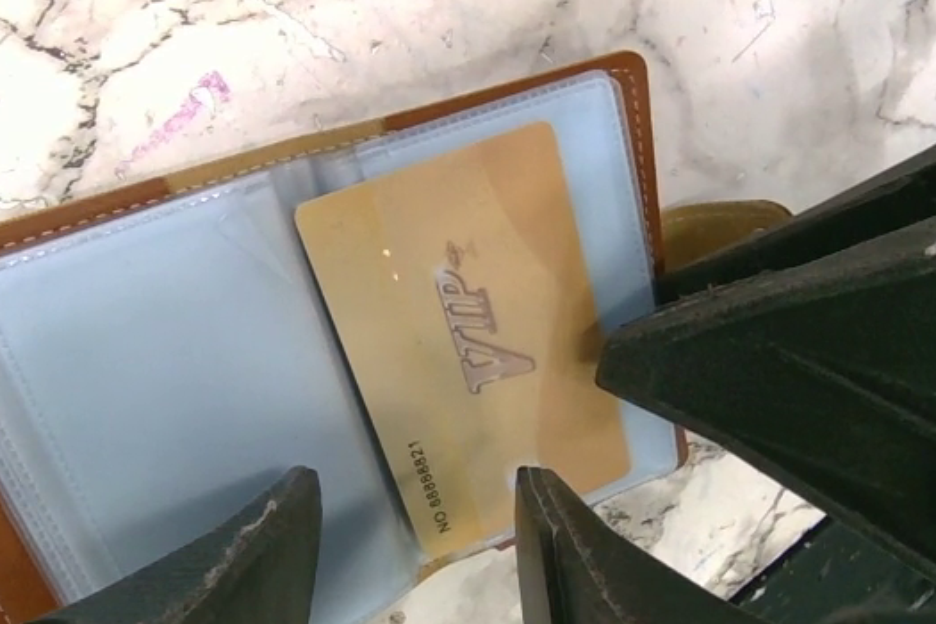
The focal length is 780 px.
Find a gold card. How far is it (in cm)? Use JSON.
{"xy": [443, 245], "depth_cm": 15.2}
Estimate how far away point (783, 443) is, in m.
0.15
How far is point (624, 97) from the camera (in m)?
0.16
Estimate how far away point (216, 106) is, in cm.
14.3
